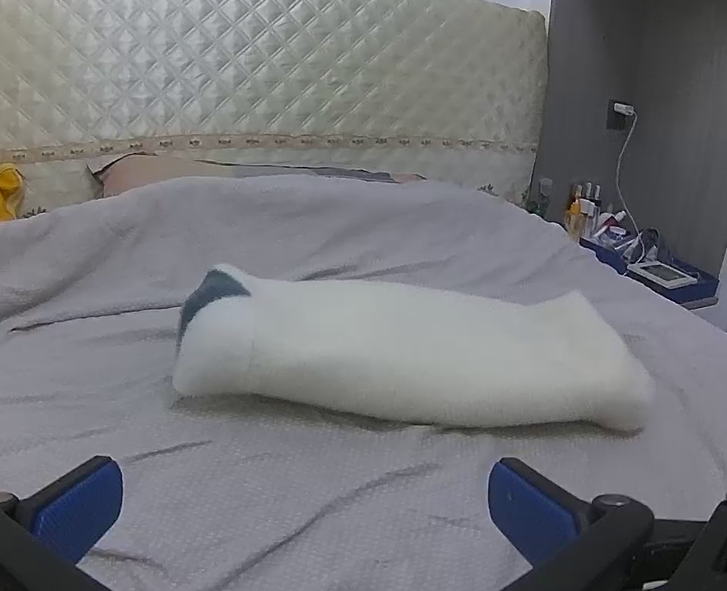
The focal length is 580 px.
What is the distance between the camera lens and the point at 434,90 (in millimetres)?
1227

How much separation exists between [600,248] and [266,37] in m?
0.91

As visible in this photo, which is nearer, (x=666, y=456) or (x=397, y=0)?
(x=666, y=456)

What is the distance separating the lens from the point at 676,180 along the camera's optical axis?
137.9cm

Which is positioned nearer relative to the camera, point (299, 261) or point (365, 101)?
point (299, 261)

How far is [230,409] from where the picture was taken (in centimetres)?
51.5

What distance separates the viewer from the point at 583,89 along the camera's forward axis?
4.586 feet

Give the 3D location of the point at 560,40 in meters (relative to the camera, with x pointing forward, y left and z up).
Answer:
(1.321, -0.516, 0.654)

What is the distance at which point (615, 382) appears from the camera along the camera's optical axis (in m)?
0.52

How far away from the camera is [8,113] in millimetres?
866

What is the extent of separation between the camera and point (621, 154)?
1513 millimetres

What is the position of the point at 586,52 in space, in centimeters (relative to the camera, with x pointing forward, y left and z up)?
(136.4, -60.5, 64.7)

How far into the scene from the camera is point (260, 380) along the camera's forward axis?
49.5cm

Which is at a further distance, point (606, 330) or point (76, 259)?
point (76, 259)

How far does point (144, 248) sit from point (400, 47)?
2.390 feet

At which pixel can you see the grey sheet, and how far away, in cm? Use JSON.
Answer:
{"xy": [0, 400], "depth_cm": 47.1}

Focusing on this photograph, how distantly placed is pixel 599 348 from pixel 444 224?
16.88 inches

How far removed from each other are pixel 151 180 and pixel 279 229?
29.6cm
